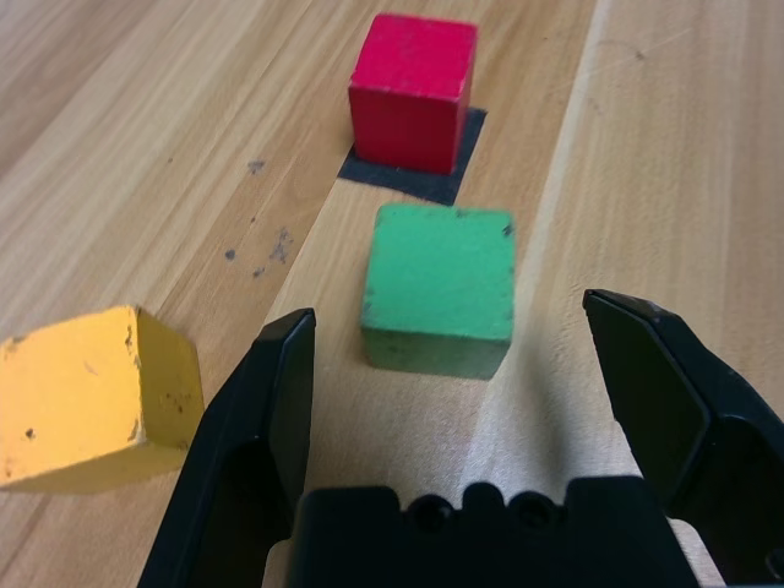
To crop away whatever lies beyond the red block at column 409, row 91, on the side opposite the yellow block at column 102, row 403, which edge of the image would you trim, right or left?

right

To help a person at the camera spot the yellow block at column 102, row 403, should I tell them it's left or right of the red block at column 409, row 91?

left

Trimming the picture strip by strip from its bottom, does the green block at column 439, row 288 survive longer than the yellow block at column 102, row 403?

yes

Moving your eyes downward from the top of the picture, which do you hit first: the red block at column 409, row 91 or the yellow block at column 102, row 403?

the red block

